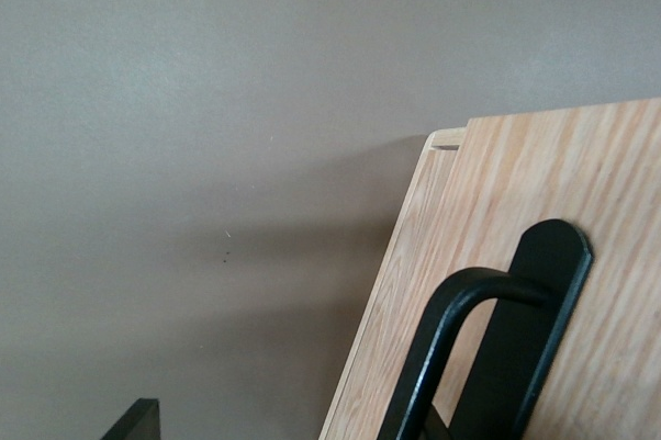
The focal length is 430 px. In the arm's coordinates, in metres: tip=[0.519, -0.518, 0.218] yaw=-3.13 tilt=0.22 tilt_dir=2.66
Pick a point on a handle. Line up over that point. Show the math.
Handle: at (425, 353)
Going straight down, the gripper lands at: (249, 245)
Offset right in the picture ≈ 0.038 m
Offset up in the picture ≈ 0.030 m, ignoring height (the point only appears below the landing spot because of the viewpoint)
Picture right, in the arm's axes = (cos(yaw), sin(yaw)) = (cos(-3.13), sin(-3.13)) = (-1.000, -0.012)
Picture up, in the arm's axes = (-sin(yaw), cos(yaw)) = (0.012, -1.000)
Move = offset right · picture right + offset up · picture up = 0.038 · (-1.000, -0.012) + 0.030 · (0.012, -1.000) = (-0.038, -0.030) m
New position = tip + move = (0.519, -0.518) + (-0.038, -0.030) = (0.481, -0.548) m
Length of the move = √((-0.038)² + (-0.030)²) = 0.048 m
Lined up before the move (within 0.02 m)? 0.048 ≥ 0.02, so no
